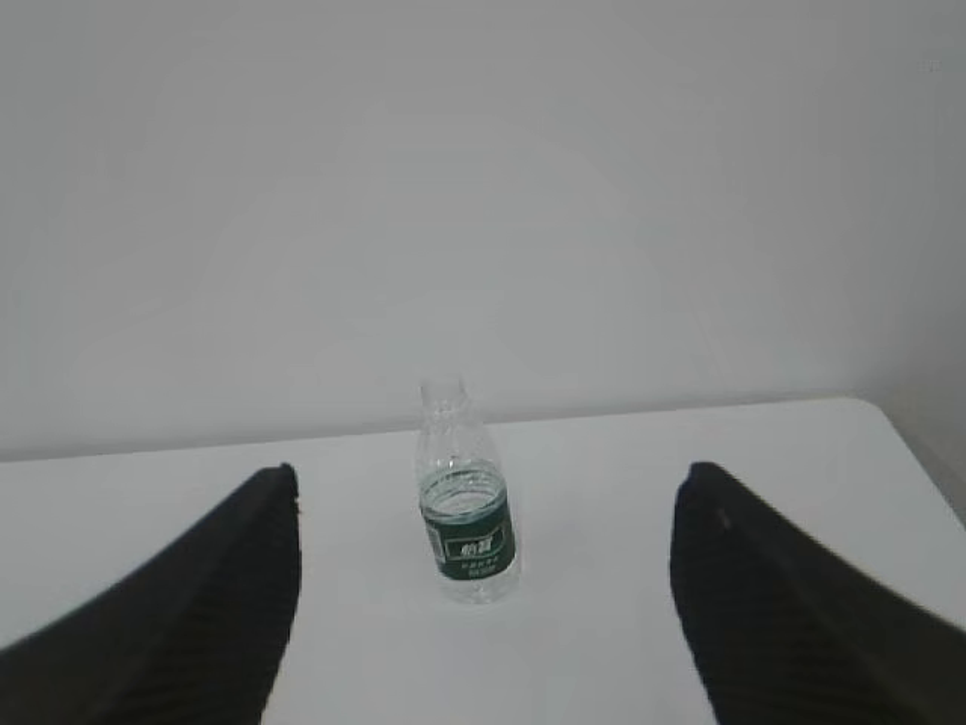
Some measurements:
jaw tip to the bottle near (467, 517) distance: 40 cm
